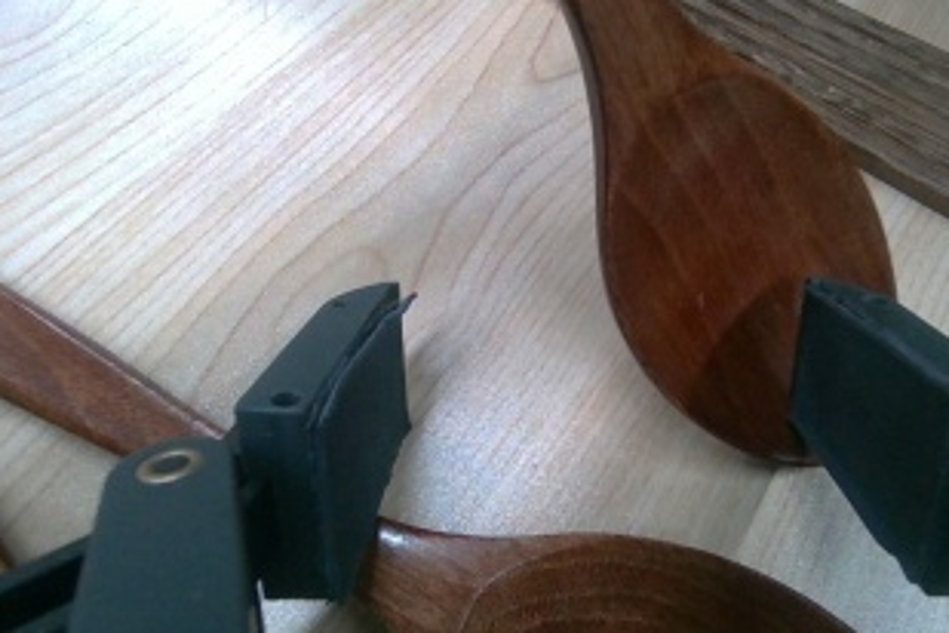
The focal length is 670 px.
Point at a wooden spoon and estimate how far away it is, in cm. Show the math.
Position in the image: (732, 195)
Opposite edges: (597, 207), (842, 150)
Size in pixels = √((842 - 597)² + (207 - 150)²) = 252 px
Actual size ≈ 3.4 cm
Distance = focal length · actual size / size in pixels = 670 · 3.4 / 252 = 9.0 cm
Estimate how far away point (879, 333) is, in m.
0.073
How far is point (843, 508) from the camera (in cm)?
10.4
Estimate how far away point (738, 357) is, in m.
0.089
